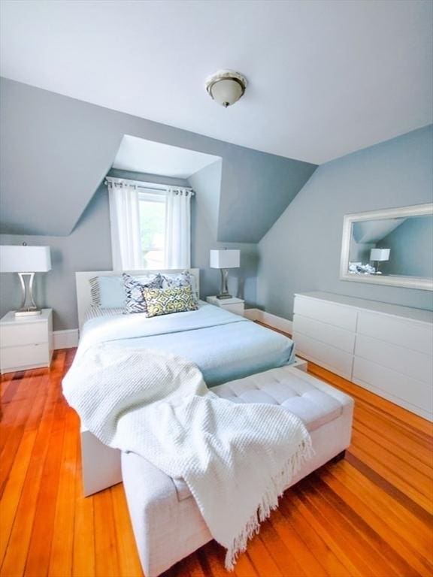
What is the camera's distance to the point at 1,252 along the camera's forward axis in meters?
2.26

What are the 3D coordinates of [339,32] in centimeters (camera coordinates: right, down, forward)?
(61, -127, 122)

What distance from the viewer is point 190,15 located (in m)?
1.14

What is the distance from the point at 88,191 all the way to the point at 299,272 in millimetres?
2801

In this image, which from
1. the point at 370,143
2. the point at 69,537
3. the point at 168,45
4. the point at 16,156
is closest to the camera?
the point at 69,537

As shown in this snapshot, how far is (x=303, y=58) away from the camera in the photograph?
138 cm

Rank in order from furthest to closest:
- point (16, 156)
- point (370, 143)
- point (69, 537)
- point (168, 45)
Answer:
point (370, 143)
point (16, 156)
point (168, 45)
point (69, 537)

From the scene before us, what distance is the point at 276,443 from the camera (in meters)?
1.08

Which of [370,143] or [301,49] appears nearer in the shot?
[301,49]

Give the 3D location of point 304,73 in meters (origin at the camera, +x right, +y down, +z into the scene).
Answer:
(0.54, -1.31, 1.49)

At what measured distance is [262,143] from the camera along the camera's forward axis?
2.49 metres

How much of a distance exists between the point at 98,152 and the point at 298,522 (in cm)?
295

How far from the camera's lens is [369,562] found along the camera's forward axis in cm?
102

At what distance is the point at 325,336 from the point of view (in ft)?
8.63

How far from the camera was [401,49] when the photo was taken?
1312 millimetres

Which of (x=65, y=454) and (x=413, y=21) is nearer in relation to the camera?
(x=413, y=21)

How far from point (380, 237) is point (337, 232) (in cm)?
51

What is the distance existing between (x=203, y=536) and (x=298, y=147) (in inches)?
121

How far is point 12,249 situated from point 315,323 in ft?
10.3

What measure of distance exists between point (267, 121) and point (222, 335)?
1818mm

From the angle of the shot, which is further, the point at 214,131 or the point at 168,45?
the point at 214,131

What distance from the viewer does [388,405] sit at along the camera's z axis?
2051mm

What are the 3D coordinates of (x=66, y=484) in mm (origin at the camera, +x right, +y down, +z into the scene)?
(-811, 1063, 1327)
